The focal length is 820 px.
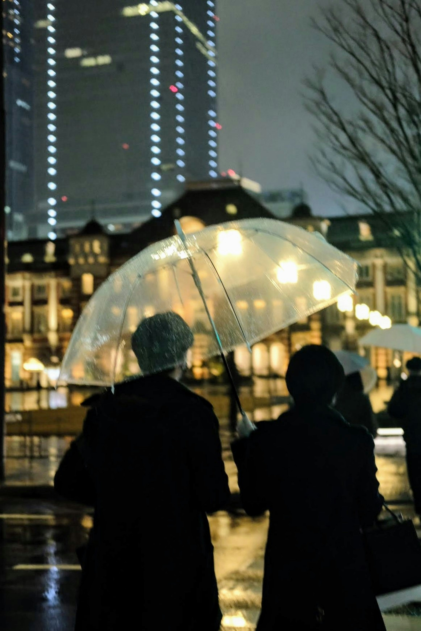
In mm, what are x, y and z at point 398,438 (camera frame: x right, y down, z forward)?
(4616, 3015, 20109)

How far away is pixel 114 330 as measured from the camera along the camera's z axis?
3.91 metres

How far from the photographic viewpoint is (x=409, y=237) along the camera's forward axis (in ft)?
55.4

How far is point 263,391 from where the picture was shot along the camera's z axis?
5619 cm

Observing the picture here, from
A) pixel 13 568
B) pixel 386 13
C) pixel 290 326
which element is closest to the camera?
pixel 13 568

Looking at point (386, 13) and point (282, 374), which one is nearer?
point (386, 13)

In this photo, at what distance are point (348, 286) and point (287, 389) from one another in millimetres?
1451

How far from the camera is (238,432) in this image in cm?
331

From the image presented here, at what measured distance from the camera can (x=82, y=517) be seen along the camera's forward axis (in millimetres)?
10945

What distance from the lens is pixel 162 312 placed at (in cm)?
358

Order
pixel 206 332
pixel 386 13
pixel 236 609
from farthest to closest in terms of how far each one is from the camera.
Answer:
pixel 386 13 → pixel 236 609 → pixel 206 332

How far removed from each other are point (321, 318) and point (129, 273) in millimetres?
70015

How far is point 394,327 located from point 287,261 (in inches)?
266

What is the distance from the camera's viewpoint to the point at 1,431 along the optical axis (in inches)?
522

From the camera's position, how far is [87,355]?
155 inches

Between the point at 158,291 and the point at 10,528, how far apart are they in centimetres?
666

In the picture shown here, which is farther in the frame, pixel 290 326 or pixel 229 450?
pixel 290 326

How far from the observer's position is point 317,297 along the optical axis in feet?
15.3

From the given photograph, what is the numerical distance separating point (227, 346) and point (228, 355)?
6.85 meters

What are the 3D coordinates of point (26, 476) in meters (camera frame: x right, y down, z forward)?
(-3.17, 2.78, 14.11)

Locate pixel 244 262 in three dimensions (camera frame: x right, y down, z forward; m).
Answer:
(0.20, -0.31, 4.73)

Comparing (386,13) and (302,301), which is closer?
(302,301)

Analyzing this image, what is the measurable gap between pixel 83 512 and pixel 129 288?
8.01 m
